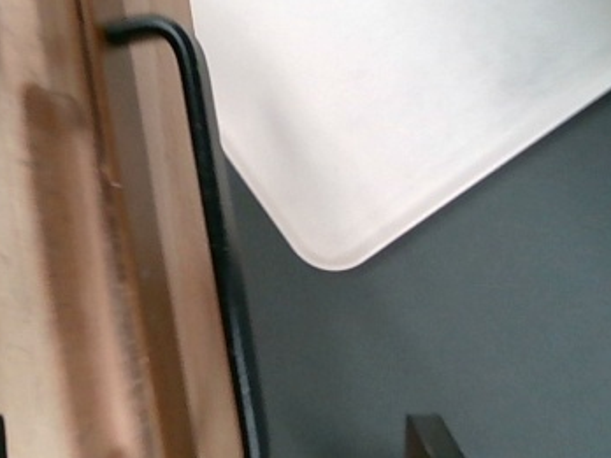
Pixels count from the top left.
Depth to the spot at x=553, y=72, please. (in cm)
44.5 centimeters
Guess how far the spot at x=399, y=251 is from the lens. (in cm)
47.9 centimeters
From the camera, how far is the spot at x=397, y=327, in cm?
48.5 centimeters
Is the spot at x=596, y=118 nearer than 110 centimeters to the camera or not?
Yes
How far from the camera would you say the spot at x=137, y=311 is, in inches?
7.6 inches
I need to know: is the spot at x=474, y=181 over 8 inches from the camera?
Yes
